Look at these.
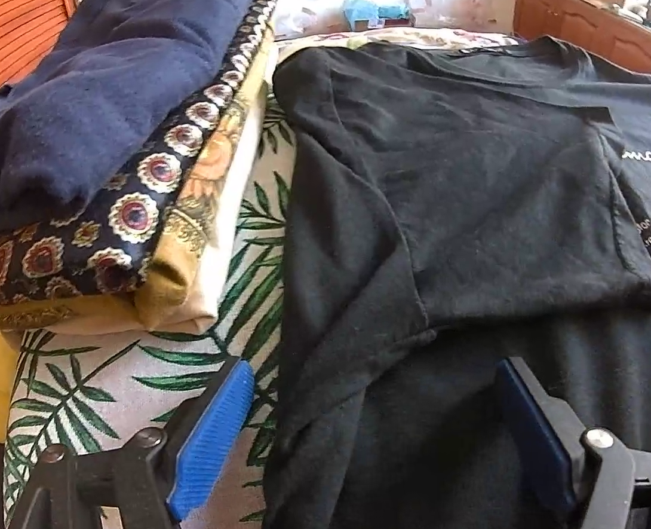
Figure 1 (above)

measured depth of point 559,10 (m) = 1.286
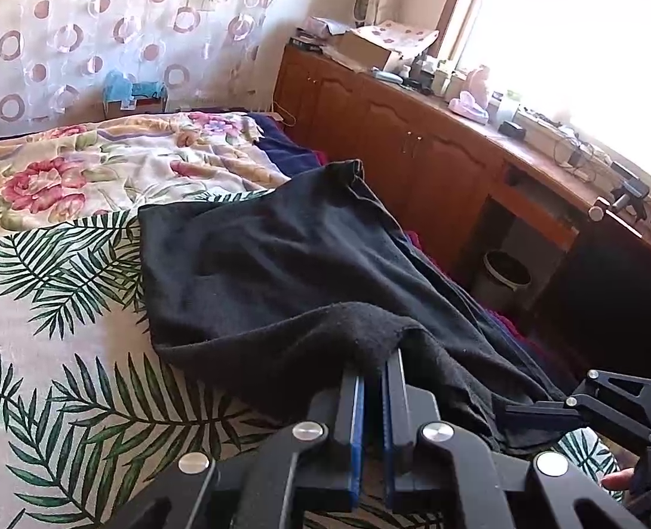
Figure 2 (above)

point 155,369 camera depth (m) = 0.215
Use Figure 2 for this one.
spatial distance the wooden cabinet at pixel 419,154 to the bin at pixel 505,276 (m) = 0.648
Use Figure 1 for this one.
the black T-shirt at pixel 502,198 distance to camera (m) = 0.160
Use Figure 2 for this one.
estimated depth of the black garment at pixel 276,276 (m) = 0.269
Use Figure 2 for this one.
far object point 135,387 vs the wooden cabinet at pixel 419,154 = wooden cabinet at pixel 419,154
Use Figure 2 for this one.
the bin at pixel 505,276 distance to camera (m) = 1.472
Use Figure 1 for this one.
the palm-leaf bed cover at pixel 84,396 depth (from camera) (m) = 0.124
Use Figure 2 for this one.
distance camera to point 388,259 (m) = 0.312
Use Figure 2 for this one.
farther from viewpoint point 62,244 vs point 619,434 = point 62,244
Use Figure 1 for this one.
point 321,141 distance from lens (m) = 0.190
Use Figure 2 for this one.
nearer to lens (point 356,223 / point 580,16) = point 356,223
